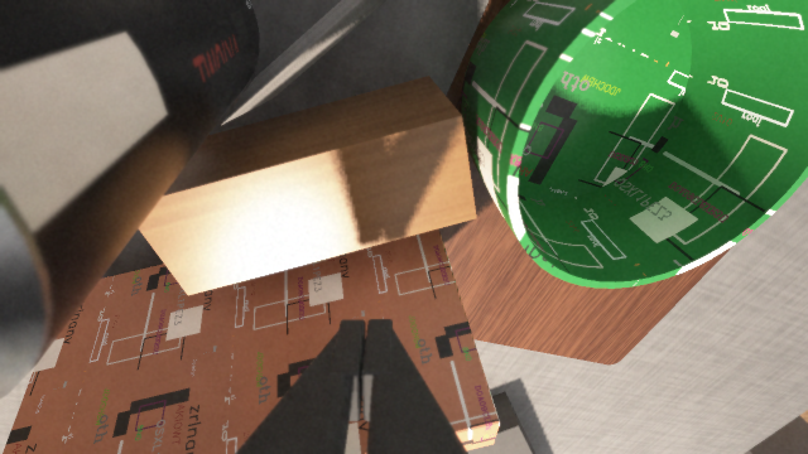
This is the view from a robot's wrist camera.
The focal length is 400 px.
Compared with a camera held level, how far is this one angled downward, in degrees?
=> 56 degrees
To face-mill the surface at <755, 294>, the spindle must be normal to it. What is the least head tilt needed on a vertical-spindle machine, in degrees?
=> 0 degrees
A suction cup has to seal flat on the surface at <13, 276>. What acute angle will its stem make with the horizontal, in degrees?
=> 45 degrees
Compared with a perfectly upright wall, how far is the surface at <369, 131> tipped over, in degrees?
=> 0 degrees
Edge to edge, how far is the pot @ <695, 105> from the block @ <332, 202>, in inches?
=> 0.3 inches
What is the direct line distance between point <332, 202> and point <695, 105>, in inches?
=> 6.0 inches
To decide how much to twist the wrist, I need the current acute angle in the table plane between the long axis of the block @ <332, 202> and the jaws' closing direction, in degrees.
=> 13 degrees
